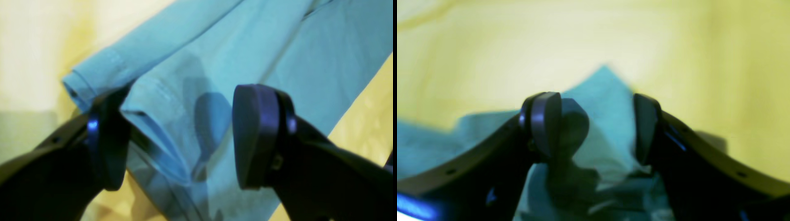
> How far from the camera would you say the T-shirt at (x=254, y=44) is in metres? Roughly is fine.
About 0.17 metres
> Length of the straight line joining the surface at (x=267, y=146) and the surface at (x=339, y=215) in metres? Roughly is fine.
About 0.03 metres
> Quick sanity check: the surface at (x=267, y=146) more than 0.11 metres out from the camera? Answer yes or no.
No
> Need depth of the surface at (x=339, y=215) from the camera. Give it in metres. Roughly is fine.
About 0.07 metres
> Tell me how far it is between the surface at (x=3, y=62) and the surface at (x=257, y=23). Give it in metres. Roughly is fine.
About 0.15 metres
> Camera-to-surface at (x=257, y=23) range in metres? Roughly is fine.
About 0.17 metres
